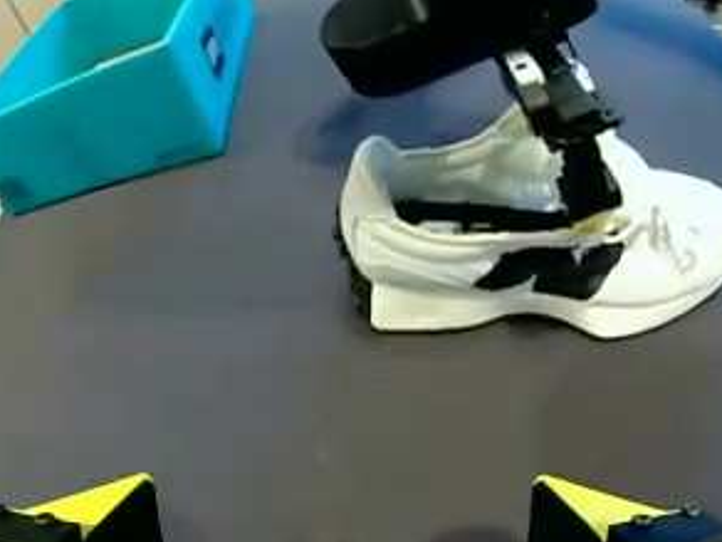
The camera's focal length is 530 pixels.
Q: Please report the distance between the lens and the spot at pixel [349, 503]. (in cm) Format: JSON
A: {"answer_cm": 29.0}
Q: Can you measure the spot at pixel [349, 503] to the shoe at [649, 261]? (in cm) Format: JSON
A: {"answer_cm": 23.6}
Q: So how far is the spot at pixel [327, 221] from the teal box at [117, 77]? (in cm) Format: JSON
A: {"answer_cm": 24.4}
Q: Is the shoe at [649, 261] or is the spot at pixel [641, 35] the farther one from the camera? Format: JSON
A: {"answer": "spot at pixel [641, 35]"}
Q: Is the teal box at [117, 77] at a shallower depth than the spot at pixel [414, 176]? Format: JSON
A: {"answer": false}
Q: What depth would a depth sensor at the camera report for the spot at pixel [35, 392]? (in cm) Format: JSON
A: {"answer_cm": 38.3}
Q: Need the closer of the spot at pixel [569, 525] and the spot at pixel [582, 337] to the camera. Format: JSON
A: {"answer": "spot at pixel [569, 525]"}
